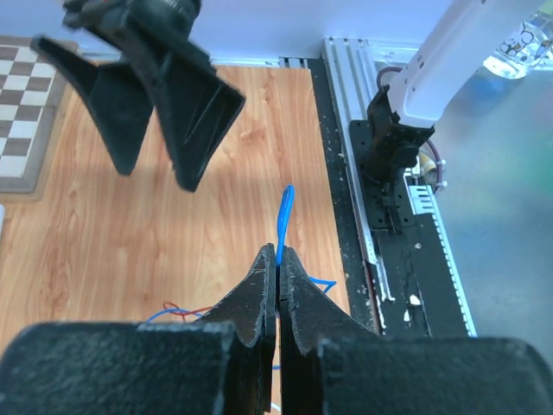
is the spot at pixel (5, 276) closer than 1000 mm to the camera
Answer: Yes.
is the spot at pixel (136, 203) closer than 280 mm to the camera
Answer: No.
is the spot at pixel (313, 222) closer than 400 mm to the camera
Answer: No.
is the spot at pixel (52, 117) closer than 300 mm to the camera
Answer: No.
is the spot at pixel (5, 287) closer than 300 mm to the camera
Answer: No.
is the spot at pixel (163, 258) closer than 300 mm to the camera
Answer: No.
